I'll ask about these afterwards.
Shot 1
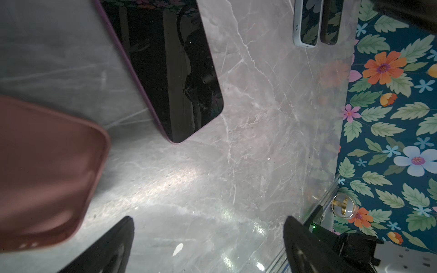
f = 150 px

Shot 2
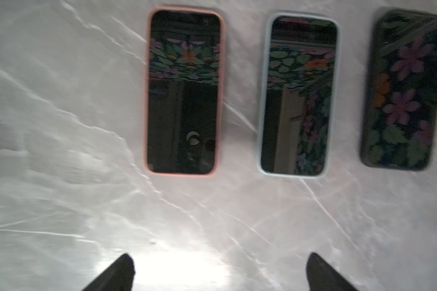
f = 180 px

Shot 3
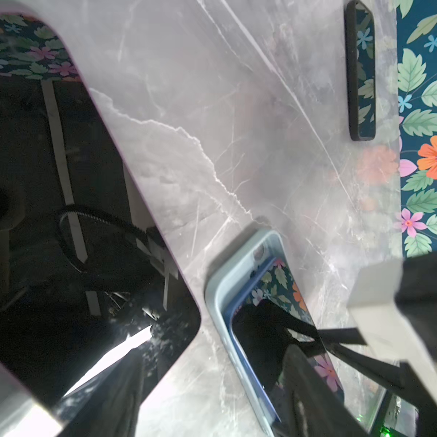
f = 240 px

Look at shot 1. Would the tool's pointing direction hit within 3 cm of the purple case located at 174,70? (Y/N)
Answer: N
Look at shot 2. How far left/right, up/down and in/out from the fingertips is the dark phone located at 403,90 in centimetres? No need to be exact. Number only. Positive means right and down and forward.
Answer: [19, -6, 13]
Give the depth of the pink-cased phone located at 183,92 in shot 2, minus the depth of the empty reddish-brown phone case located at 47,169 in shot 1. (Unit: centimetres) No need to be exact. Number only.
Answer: 9
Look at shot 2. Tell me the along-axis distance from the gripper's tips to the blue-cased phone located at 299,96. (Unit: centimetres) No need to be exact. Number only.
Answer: 13
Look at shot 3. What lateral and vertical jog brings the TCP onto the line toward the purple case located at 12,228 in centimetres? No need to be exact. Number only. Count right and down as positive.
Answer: [-7, -5]
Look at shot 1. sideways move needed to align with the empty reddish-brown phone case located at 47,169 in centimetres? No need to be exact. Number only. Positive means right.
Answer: -10
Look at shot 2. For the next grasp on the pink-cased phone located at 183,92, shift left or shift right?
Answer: left
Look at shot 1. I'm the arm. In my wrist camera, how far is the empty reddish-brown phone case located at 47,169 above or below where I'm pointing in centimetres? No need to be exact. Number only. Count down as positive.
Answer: -3
